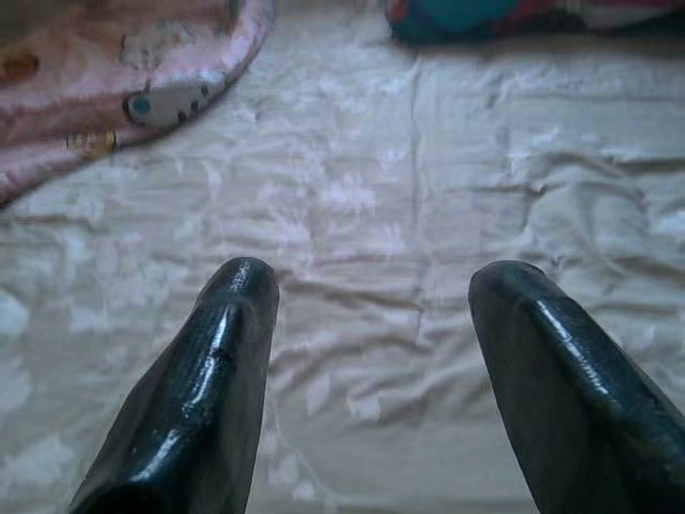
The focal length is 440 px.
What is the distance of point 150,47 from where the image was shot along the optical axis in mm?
945

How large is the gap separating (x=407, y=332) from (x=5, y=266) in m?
0.49

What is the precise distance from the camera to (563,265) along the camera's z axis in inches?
18.63

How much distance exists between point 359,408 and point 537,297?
1.050 feet

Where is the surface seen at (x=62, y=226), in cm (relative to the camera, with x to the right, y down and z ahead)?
(-37.2, -4.0, 57.0)

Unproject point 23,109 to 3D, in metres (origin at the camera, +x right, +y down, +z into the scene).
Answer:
(-0.507, -0.235, 0.680)

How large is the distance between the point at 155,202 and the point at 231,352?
59.7 cm

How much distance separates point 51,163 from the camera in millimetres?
651

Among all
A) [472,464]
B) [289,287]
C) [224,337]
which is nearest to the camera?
[224,337]

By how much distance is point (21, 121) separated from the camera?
0.68 meters

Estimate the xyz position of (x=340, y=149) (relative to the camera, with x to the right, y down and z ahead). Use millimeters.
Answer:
(0, -169, 675)

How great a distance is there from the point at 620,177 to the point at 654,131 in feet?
0.47

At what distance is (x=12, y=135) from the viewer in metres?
0.68

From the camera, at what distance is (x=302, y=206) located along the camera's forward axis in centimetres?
58.1

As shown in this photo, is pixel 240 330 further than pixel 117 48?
No

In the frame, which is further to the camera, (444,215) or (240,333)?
(444,215)

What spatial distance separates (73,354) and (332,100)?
58.7 cm

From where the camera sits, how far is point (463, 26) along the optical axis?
2.946 ft

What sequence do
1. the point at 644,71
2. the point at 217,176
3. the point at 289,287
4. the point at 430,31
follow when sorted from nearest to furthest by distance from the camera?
the point at 289,287
the point at 217,176
the point at 644,71
the point at 430,31

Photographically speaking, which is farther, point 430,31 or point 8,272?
point 430,31

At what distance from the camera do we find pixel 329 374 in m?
0.40

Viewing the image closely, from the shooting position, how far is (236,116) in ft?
2.52

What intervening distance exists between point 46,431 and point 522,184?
0.60 metres
